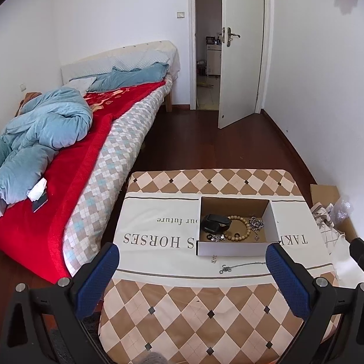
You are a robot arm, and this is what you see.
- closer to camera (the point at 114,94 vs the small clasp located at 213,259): the small clasp located at 213,259
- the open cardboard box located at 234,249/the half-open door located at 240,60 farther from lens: the half-open door
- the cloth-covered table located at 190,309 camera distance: 29.6 cm
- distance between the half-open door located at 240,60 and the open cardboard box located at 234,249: 179.7 cm
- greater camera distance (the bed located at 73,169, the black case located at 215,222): the bed
